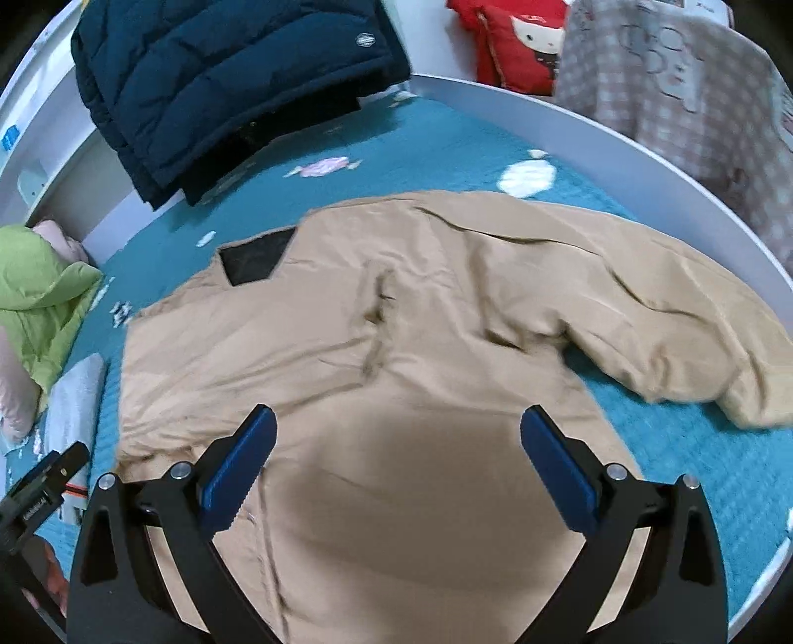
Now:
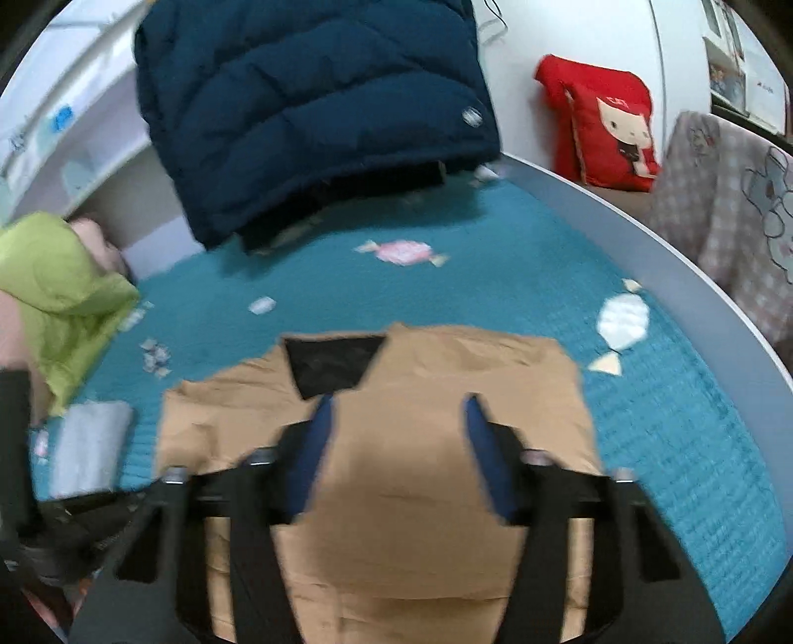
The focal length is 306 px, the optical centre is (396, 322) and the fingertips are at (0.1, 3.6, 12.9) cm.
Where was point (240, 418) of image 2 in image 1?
[185, 316]
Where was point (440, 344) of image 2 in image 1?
[344, 214]
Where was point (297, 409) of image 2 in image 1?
[228, 293]
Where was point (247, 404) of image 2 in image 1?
[191, 300]
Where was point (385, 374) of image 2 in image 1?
[297, 248]
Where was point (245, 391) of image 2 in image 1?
[189, 293]
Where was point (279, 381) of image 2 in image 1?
[215, 279]
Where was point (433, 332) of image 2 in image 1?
[338, 206]
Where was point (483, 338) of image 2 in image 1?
[381, 199]
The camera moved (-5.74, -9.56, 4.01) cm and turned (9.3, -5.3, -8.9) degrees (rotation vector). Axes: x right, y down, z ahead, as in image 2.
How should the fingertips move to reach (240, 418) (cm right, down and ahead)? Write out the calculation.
In image 1: (185, 316)
Lens distortion: too large to triangulate
Depth: about 28.6 cm
Right of the camera: about -16.8 cm
Down from the camera: about 10.3 cm
From the fingertips = (right, down, depth) - fingertips = (-16.8, 10.3, 28.6) - (0.1, 3.6, 12.9) = (-16.9, 6.7, 15.7) cm
Between the fingers? no
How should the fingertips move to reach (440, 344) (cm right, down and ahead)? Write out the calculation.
In image 1: (344, 214)
Lens distortion: too large to triangulate
Depth: about 30.7 cm
Right of the camera = (x - centre x) * depth / focal length = (440 - 396) * 30.7 / 306 = 4.4 cm
Down from the camera = (y - centre y) * depth / focal length = (344 - 322) * 30.7 / 306 = 2.2 cm
From the fingertips = (right, down, depth) - fingertips = (4.4, 2.2, 30.7) - (0.1, 3.6, 12.9) = (4.3, -1.4, 17.8) cm
Between the fingers? no
